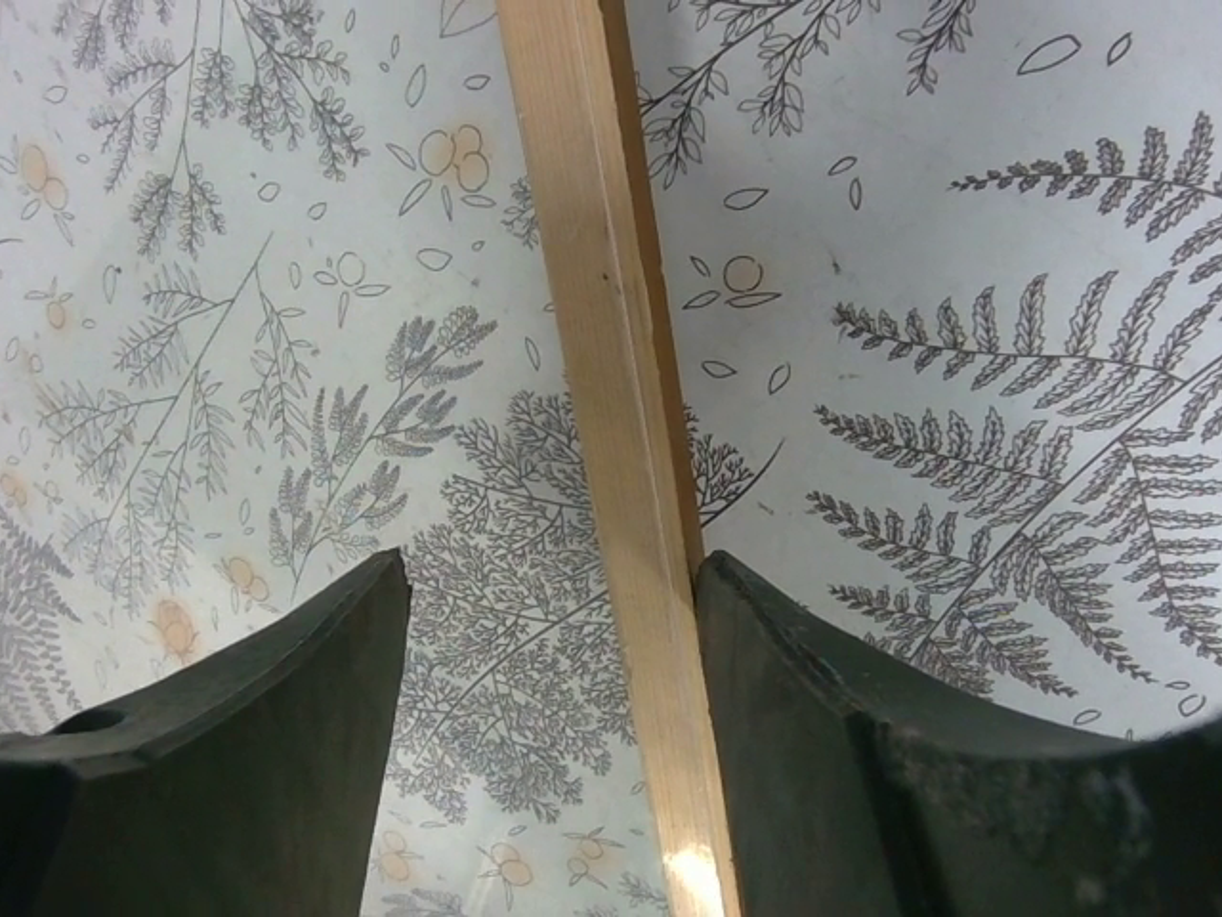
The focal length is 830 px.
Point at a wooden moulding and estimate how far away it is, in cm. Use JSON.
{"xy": [566, 37], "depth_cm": 14.6}
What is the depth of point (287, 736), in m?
0.084
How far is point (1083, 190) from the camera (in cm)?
13.2
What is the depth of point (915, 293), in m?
0.147
